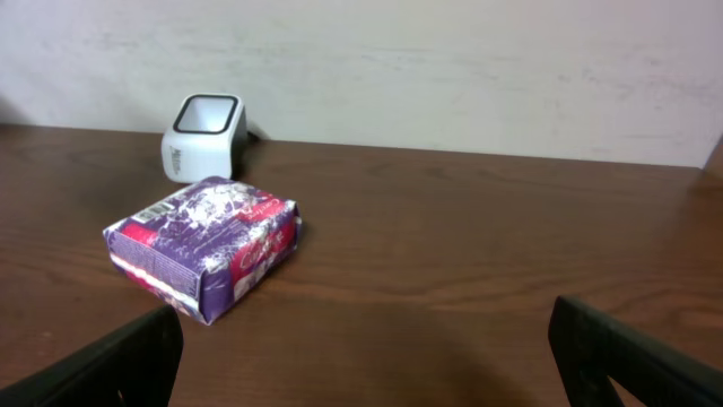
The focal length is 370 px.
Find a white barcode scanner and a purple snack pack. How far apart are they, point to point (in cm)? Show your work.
White barcode scanner: at (205, 140), depth: about 45.1 cm
Purple snack pack: at (197, 248), depth: about 28.2 cm
Offset in the image plane: about 12.9 cm
Depth offset = 45.1 - 28.2 = 16.9 cm
Distance = sqrt(offset in the image plane^2 + depth offset^2) = sqrt(12.9^2 + 16.9^2) = 21.3 cm
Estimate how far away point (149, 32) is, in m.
0.538
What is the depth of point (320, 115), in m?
0.589
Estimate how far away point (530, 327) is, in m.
0.301
